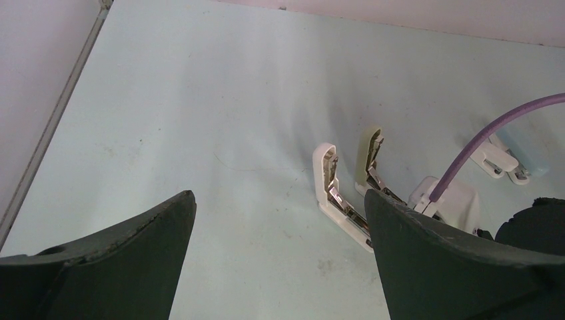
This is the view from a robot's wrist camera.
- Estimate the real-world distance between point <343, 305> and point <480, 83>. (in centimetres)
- Approximately 55.4 cm.
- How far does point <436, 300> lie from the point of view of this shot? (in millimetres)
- Approximately 80 mm.
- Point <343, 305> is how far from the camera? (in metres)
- Approximately 0.361 m.
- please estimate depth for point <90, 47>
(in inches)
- Approximately 21.1 in.
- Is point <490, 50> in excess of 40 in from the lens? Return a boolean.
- False
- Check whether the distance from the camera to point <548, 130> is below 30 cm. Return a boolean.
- False
